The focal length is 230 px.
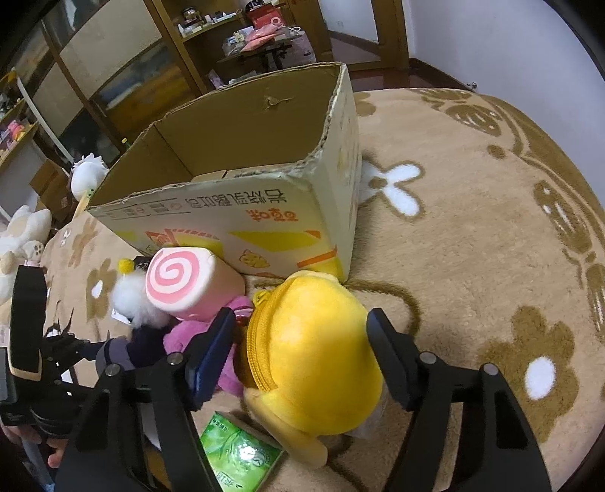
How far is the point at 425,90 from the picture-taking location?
28.0cm

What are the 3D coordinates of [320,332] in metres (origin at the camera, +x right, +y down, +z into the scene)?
(0.008, 0.034, 0.095)

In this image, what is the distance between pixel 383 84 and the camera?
1.249 metres

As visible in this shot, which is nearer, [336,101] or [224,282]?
[336,101]

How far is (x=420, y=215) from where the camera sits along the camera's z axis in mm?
176

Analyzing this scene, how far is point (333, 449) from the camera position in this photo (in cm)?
11.3

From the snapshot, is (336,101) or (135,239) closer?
(336,101)

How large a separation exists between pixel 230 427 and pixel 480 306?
190 millimetres

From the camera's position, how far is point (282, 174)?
0.277 ft

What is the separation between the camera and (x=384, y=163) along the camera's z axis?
21.6 cm

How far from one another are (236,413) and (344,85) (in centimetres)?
24.6

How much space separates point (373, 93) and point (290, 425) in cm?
40.4

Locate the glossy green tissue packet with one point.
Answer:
(242, 454)

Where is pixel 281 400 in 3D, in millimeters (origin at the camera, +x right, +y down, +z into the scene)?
(-8, 58, 78)

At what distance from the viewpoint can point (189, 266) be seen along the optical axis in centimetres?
15.4

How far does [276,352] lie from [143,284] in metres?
0.147

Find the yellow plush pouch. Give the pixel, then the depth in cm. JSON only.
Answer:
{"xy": [318, 352], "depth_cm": 9.0}

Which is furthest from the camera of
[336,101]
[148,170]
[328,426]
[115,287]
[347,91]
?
[148,170]

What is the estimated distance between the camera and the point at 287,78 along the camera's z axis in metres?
0.163
